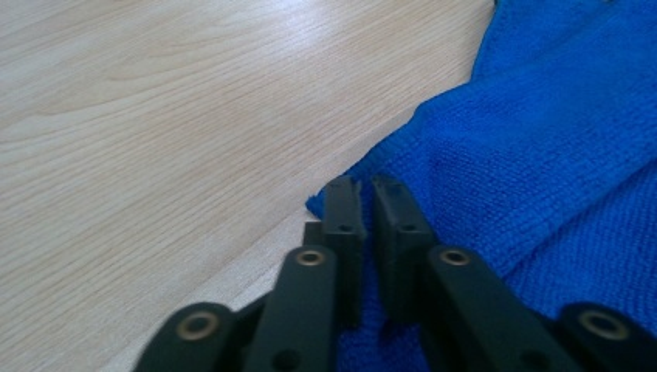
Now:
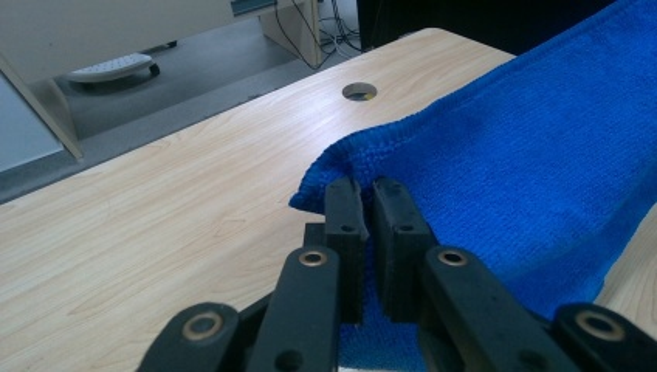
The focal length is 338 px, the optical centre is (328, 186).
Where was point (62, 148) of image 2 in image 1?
out of view
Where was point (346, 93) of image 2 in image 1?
out of view
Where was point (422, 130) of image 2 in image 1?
moved
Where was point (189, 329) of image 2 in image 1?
on the gripper
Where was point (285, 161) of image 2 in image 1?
out of view
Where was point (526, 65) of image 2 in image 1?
moved
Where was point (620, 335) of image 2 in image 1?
on the gripper
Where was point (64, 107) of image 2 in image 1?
out of view
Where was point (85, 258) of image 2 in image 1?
out of view
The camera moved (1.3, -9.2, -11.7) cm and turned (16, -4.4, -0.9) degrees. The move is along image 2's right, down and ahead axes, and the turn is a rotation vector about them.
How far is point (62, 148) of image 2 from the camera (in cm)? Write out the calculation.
Same point in image 1: out of view, so can't triangulate
Depth by eye: about 126.6 cm
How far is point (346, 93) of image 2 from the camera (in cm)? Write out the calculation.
Same point in image 1: out of view, so can't triangulate
Depth by eye: about 47.7 cm
